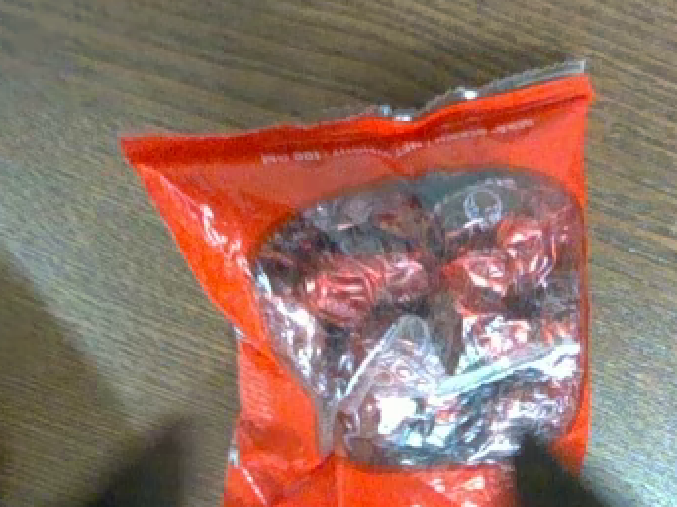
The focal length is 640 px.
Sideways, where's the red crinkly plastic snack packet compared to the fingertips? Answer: 0.006 metres to the right
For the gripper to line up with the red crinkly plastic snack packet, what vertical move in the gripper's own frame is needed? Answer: 0.024 metres up
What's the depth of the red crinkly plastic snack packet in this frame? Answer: 0.109 metres
